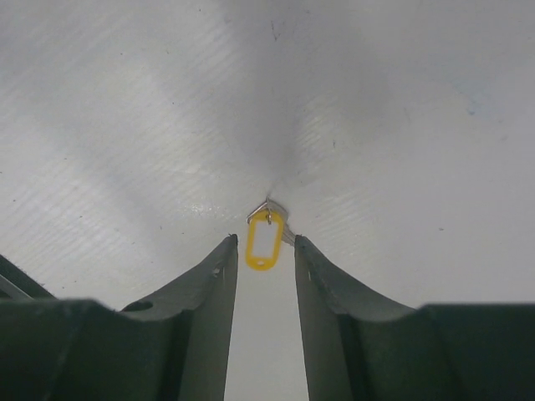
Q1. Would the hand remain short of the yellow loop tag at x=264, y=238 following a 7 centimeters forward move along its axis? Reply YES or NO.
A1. NO

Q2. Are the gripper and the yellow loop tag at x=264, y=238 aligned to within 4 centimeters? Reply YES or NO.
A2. NO

